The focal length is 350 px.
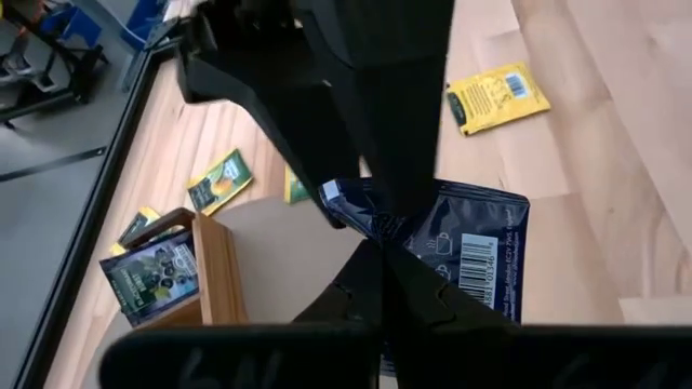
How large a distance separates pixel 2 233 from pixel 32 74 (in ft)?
3.41

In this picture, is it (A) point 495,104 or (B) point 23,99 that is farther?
(B) point 23,99

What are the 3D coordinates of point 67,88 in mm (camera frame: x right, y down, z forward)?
(-1956, -764, 2407)

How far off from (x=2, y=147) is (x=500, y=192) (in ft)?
12.09

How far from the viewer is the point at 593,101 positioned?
29.0cm

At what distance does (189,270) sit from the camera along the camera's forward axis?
30.7 centimetres

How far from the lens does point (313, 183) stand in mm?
116

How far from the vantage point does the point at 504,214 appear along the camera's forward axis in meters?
0.12

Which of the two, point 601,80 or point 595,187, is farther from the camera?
point 601,80

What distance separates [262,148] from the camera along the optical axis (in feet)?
1.33

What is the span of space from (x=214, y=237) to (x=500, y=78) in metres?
0.31

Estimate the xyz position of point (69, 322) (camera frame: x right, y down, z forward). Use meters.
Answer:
(-0.315, 0.141, 0.390)

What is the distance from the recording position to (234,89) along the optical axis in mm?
121

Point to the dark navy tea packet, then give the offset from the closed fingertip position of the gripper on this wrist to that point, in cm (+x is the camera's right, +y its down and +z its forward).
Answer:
(465, 254), offset (2.7, -0.1, 0.2)

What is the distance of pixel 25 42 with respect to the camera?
2.20 meters

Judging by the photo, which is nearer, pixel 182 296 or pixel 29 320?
pixel 182 296

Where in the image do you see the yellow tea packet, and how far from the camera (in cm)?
[497,97], 32.2 cm

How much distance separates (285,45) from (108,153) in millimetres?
475

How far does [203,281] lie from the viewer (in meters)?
0.28
